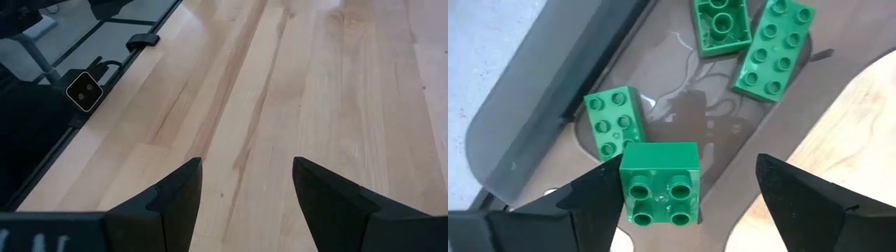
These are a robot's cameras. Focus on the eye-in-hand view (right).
Question: What's the grasp width for the green block at pixel (x=660, y=192)? (Unit: inches) Digits only.
Answer: 1.2

Question: Say the depth of the green block at pixel (x=660, y=192). (Unit: inches) Digits only.
Answer: 3.6

